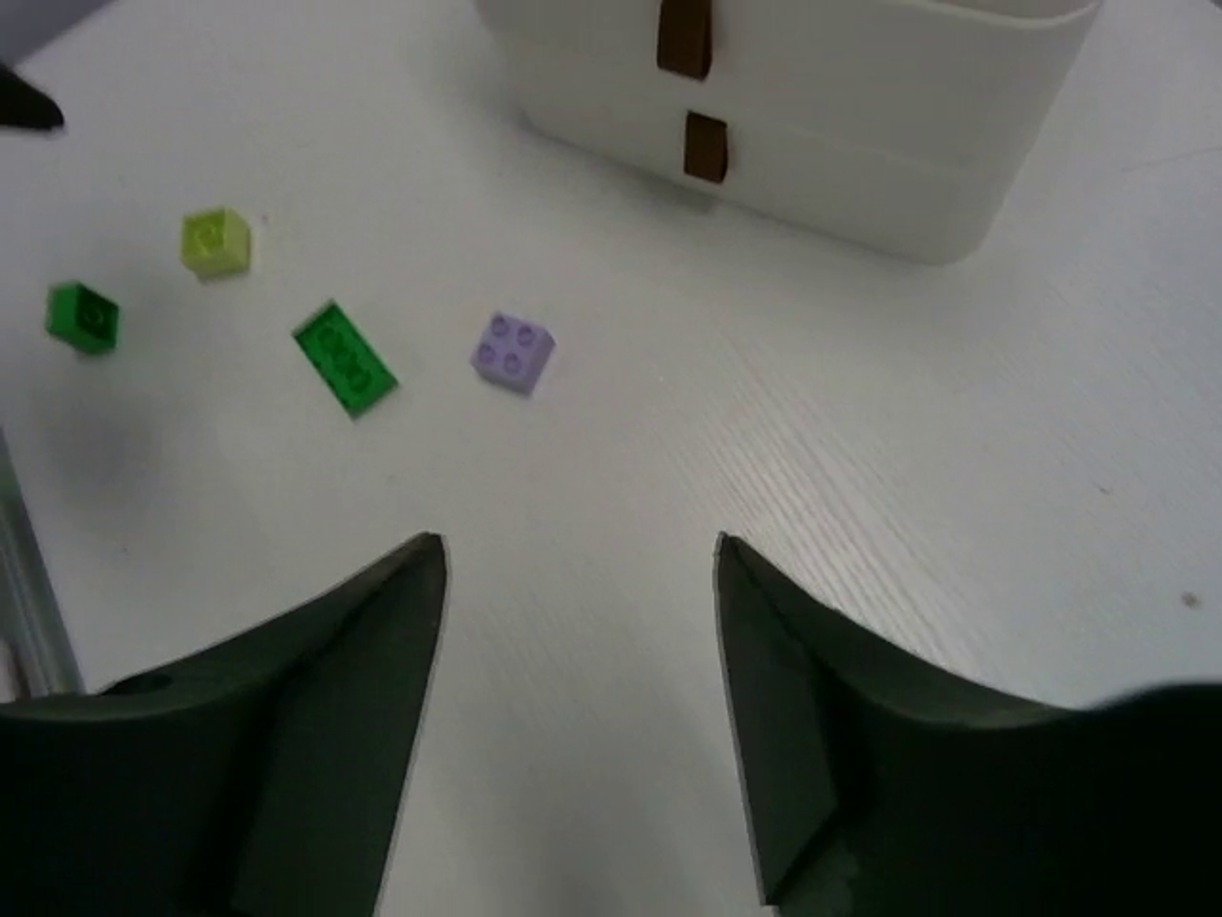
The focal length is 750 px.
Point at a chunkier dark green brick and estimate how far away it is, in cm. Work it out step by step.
Pixel: (346, 362)
Edge pixels: (323, 375), (365, 342)
Apparent size = sqrt((365 - 323)^2 + (375 - 342)^2) = 53 px
Actual size ≈ 3.0 cm
Depth = focal length * actual size / apparent size = 750 * 3.0 / 53 = 42.5 cm
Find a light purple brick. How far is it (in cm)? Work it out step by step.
Pixel: (516, 348)
Edge pixels: (497, 384), (528, 321)
Apparent size = sqrt((528 - 497)^2 + (384 - 321)^2) = 70 px
Actual size ≈ 3.6 cm
Depth = focal length * actual size / apparent size = 750 * 3.6 / 70 = 38.6 cm
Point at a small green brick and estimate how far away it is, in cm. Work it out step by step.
Pixel: (214, 234)
Edge pixels: (182, 249), (251, 236)
Apparent size = sqrt((251 - 182)^2 + (249 - 236)^2) = 70 px
Actual size ≈ 4.1 cm
Depth = focal length * actual size / apparent size = 750 * 4.1 / 70 = 43.9 cm
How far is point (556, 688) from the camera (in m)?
0.354
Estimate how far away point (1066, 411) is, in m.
0.343
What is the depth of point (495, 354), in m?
0.385
